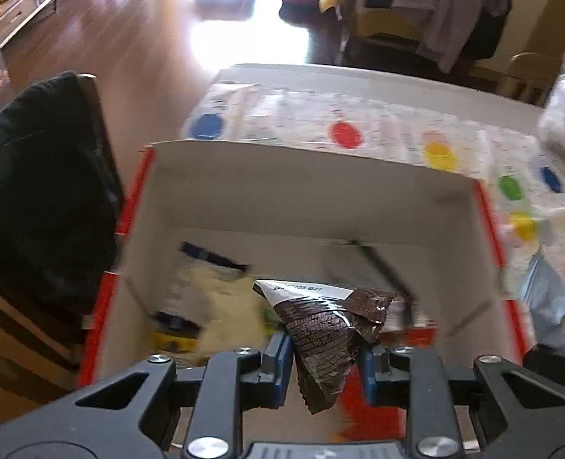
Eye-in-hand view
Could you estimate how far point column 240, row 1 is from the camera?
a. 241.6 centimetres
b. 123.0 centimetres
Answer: a
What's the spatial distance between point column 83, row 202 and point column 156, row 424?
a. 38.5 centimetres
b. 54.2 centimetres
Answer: b
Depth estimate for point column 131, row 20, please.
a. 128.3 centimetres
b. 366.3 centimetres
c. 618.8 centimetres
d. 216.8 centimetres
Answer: d
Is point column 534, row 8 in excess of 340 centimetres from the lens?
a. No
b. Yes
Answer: a
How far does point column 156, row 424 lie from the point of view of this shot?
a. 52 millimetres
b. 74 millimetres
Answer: b
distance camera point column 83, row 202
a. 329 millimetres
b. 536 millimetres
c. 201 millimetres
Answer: b
